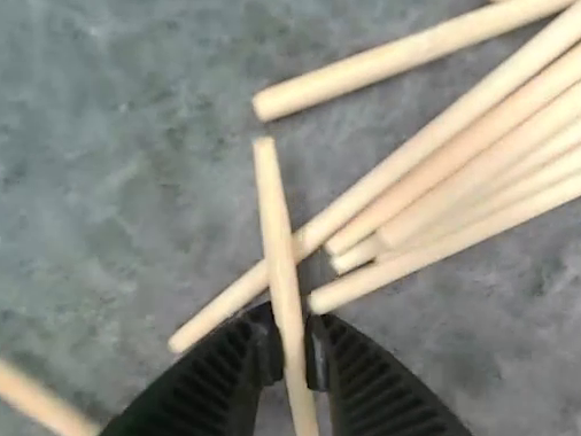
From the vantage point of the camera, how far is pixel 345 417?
0.09 meters

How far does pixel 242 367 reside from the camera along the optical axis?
0.354 feet

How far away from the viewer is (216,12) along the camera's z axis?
112 mm

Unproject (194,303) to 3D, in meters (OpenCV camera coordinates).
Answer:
(-0.025, 0.022, 0.136)

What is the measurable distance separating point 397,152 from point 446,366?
69 millimetres

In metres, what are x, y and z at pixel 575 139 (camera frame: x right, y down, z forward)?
(0.071, -0.020, 0.129)

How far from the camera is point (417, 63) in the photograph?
0.12m

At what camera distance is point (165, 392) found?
0.10m

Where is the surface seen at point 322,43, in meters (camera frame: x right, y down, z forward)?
(0.007, -0.039, 0.117)

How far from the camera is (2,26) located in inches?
4.28

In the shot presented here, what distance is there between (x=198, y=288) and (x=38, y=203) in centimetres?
4.1

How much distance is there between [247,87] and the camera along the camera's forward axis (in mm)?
118

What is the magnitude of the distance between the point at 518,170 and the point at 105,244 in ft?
0.34

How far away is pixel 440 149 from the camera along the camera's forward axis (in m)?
0.13

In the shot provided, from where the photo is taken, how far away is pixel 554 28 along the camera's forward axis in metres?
0.12

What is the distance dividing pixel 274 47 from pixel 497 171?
0.204 ft

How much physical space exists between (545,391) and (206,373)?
4.55 inches

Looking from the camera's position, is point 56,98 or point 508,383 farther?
point 508,383

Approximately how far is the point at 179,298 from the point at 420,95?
78 mm

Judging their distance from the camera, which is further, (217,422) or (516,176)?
(516,176)
